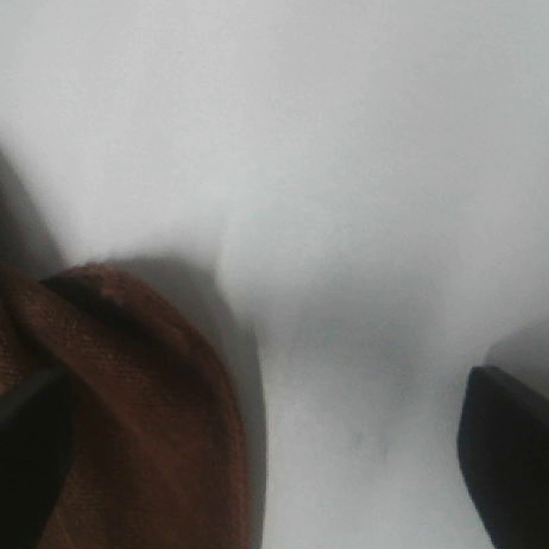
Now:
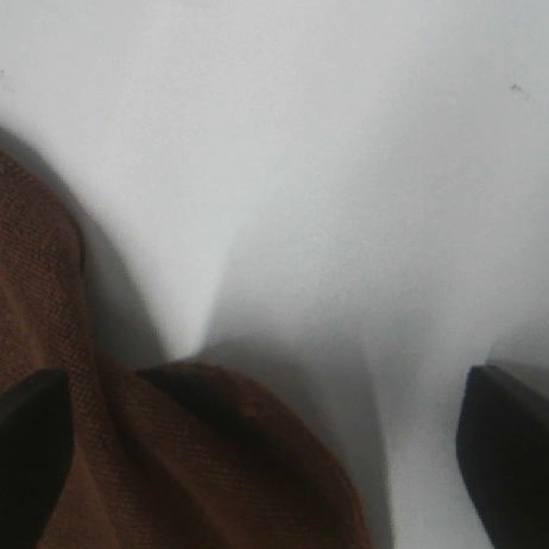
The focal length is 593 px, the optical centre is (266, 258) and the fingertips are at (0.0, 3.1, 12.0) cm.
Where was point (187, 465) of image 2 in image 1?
[87, 363]
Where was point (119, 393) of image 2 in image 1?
[14, 295]
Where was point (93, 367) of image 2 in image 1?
out of view
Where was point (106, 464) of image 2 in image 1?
[2, 357]
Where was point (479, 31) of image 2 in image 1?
out of view
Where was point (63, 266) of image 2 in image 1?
out of view
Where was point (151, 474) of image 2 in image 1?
[51, 369]
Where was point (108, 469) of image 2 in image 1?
[5, 362]
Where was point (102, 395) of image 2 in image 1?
out of view
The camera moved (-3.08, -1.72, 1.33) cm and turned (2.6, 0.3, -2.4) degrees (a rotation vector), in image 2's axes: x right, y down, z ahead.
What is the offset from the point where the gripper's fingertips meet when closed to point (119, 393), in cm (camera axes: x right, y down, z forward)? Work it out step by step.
Same point in image 1: (14, 295)
Lens distortion: small
Without the rotation = (14, 295) rotated by (-2.6, -0.3, 2.4) degrees = (8, 311)
Shift in x = 8 - 119 = -111 px
Pixels from centre = 8 - 266 = -258 px
Depth = (focal length · move right - pixels from centre · move ahead) / shift = (593 · (-3.08) - (-258) · 1.33) / (-111) = (-1826.44 - (-343.14)) / (-111) = -1483.3 / (-111) = 13.4 cm
Right of the camera = (x - centre x) · depth / focal length = (119 - 266) · 13.4 / 593 = -3.3 cm
Down from the camera = (y - centre y) · depth / focal length = (393 - 258) · 13.4 / 593 = 3.1 cm
From the fingertips = (right, down, depth) - fingertips = (-3.3, 3.1, 13.4) - (0.0, 3.1, 12.0) = (-3.3, 0.0, 1.4) cm
Would the fingertips close on that exact spot? maybe
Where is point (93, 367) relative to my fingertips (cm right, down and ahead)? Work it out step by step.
Same point in image 1: out of view, so can't triangulate
Depth ≈ 13.4 cm
Right of the camera = (x - centre x) · depth / focal length = (93 - 266) · 13.4 / 593 = -3.9 cm
Down from the camera = (y - centre y) · depth / focal length = (367 - 258) · 13.4 / 593 = 2.5 cm
From the fingertips = (right, down, depth) - fingertips = (-3.9, 2.5, 13.4) - (0.0, 3.1, 12.0) = (-3.9, -0.6, 1.4) cm
Would the fingertips close on that exact spot? no
